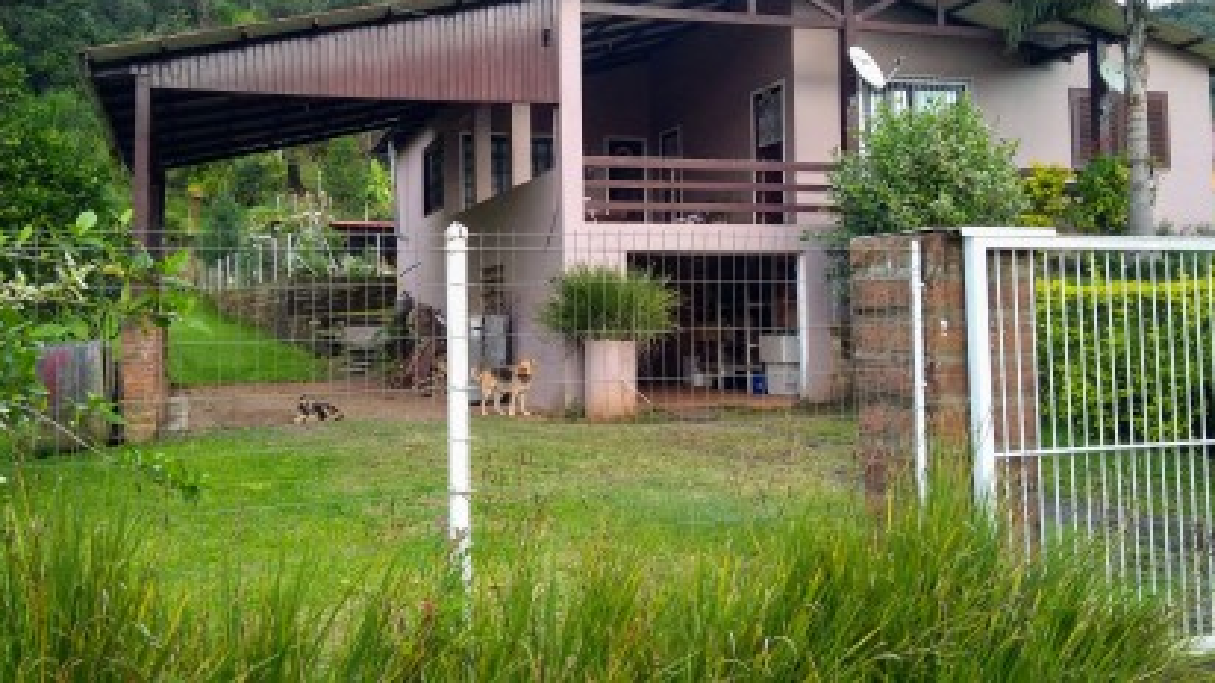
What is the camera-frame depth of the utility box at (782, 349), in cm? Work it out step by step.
Edges: (758, 348), (800, 348)
True span parallel to the image plane ≈ 26.4 cm
Span in the image = 800 − 758 = 42 px
Focal length ≈ 1210 px
Distance from the camera = focal length × true span / span in the image = 1210 × 26.4 / 42 = 760.6 cm
